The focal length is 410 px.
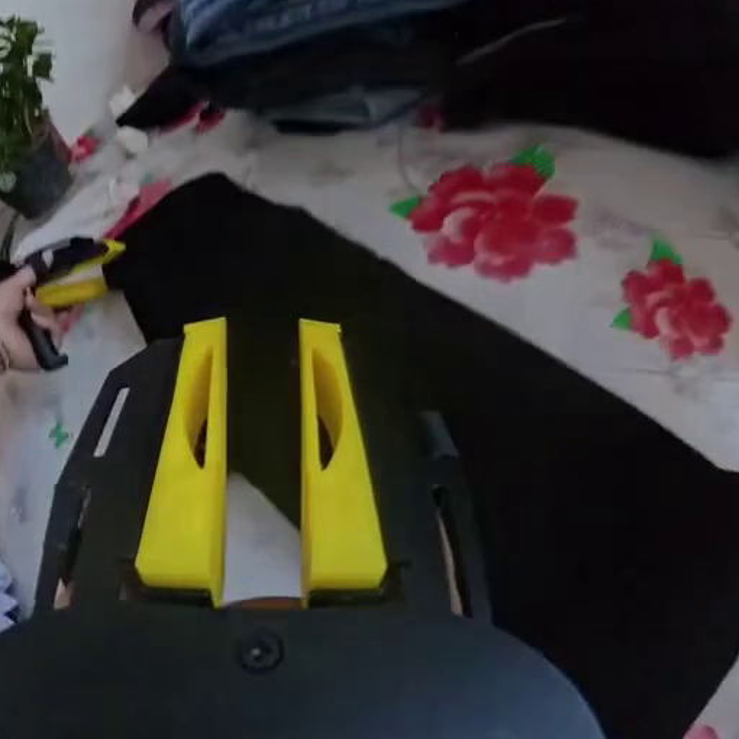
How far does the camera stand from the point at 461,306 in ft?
1.047

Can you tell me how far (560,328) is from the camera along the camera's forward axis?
294mm

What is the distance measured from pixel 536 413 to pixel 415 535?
21.7 cm

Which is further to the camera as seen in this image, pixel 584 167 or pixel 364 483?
pixel 584 167

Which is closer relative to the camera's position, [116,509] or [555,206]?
[116,509]

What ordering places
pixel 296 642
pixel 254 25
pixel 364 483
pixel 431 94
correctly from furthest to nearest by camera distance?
pixel 431 94
pixel 254 25
pixel 364 483
pixel 296 642

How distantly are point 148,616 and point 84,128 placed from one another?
5.373ft

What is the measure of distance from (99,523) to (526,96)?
51.2 centimetres

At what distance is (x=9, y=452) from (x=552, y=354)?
0.595m

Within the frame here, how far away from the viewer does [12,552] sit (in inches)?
11.60

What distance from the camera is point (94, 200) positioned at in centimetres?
64.1

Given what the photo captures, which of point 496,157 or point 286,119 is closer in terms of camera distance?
point 496,157

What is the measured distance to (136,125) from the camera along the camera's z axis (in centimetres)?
83.5

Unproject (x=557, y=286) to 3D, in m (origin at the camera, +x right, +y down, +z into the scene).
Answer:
(0.150, -0.061, 0.311)

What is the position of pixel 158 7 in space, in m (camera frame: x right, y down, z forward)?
(-0.542, -1.092, 0.799)

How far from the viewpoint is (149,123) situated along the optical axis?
824 mm

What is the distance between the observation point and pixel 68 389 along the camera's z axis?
0.404m

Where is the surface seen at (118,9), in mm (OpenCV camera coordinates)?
(-753, -1243, 852)

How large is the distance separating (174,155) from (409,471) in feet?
2.738

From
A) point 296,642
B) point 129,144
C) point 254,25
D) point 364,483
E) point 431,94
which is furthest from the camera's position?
point 129,144

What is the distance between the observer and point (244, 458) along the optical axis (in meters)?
0.299

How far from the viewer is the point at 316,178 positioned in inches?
18.67

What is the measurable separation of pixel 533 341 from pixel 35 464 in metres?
0.514
